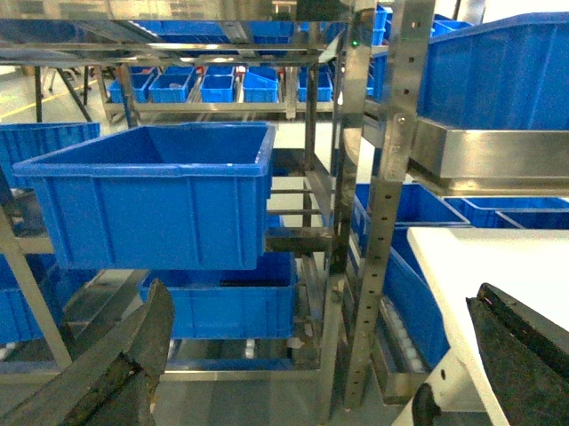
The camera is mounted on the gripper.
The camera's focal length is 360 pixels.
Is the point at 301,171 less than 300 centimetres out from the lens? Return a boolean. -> true
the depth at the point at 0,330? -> 96.3 centimetres
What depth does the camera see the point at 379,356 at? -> 89.5 centimetres
